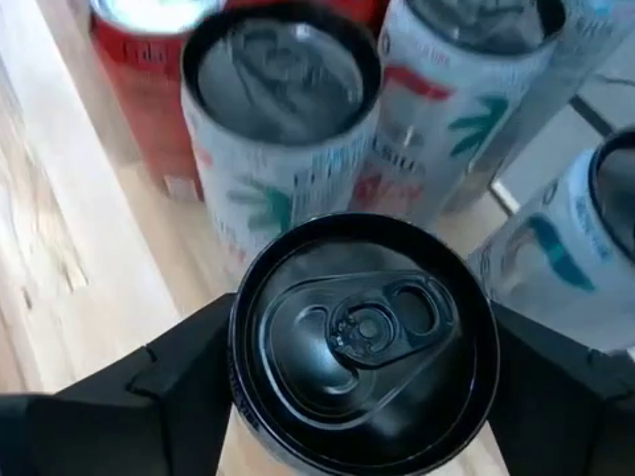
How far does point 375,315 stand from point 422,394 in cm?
1.8

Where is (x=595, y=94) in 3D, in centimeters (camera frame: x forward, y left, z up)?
(168.8, -109.6, 56.5)

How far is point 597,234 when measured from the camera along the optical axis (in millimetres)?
108

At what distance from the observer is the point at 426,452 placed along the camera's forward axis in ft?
0.27

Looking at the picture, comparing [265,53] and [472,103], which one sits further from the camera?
[472,103]

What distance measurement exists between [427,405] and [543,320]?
2.74 inches

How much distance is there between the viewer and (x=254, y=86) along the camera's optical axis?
11.4 centimetres

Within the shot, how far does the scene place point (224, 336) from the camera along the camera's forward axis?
8.6 cm

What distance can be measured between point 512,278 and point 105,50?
174mm

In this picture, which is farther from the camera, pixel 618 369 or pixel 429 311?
pixel 429 311

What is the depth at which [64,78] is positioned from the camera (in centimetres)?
35.7

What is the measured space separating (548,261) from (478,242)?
163 millimetres

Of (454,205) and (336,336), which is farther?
(454,205)

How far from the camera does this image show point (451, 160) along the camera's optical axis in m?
0.17

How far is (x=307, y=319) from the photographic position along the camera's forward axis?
0.09 m

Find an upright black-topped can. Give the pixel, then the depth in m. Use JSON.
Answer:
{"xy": [364, 347], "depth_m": 0.088}

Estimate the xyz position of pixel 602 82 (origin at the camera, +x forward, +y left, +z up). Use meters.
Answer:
(1.723, -1.146, 0.624)

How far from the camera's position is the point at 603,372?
6.7cm
